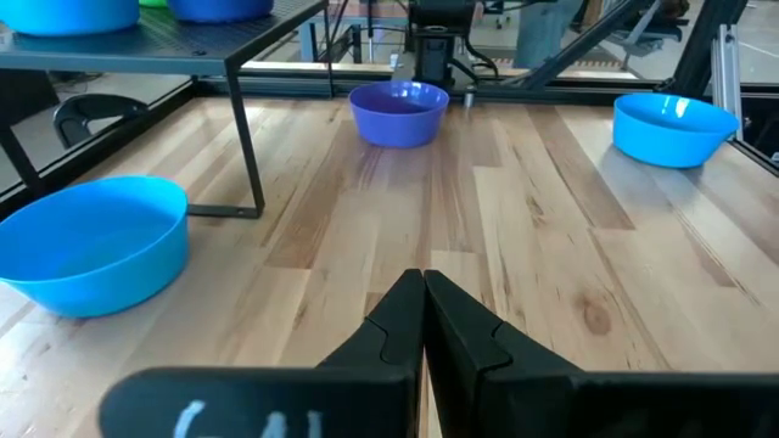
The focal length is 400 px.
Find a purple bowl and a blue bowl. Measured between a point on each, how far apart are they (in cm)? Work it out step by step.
Purple bowl: pixel (407, 123), depth ≈ 43.3 cm
Blue bowl: pixel (93, 251), depth ≈ 30.2 cm
Difference in the image plane ≈ 28.0 cm
Depth difference = 43.3 - 30.2 = 13.1 cm
Total distance = sqrt(difference in the image plane^2 + depth difference^2) = sqrt(28.0^2 + 13.1^2) = 30.9 cm
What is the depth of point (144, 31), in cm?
33.7
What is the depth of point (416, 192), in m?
0.381
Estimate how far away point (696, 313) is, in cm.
26.2
